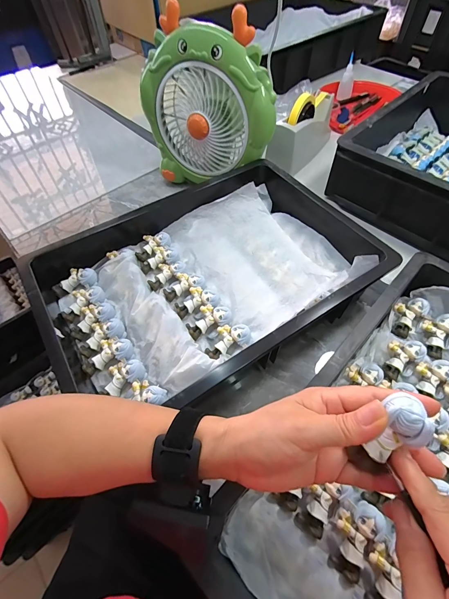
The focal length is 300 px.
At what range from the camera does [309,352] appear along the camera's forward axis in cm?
42.8

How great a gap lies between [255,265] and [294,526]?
0.33m

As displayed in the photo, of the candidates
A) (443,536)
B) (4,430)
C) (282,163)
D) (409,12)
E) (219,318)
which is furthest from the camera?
(409,12)

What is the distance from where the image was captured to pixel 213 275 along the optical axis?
46.2cm

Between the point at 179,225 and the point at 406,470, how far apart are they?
44.8 cm

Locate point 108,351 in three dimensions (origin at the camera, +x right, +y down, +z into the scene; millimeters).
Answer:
(-150, 67, 383)

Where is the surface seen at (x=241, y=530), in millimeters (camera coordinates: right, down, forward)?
(16, 223, 287)

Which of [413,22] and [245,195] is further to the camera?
[413,22]

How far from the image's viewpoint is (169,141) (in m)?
0.58

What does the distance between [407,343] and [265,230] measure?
0.28 m

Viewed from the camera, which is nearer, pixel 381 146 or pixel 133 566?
pixel 133 566

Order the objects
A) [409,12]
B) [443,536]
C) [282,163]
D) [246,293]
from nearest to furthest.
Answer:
1. [443,536]
2. [246,293]
3. [282,163]
4. [409,12]

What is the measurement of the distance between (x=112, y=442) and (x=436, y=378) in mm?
363

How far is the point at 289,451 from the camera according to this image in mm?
192

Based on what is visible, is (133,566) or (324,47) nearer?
(133,566)

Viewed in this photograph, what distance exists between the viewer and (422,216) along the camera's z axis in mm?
504

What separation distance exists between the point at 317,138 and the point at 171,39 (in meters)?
0.40

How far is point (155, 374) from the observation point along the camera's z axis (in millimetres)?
370

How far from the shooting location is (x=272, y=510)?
0.30 metres

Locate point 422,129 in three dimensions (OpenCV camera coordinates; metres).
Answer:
(0.468, -0.403, 0.700)

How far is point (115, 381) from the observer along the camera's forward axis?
1.188 ft

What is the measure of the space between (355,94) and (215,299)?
2.684 feet

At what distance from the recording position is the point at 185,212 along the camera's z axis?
515 millimetres
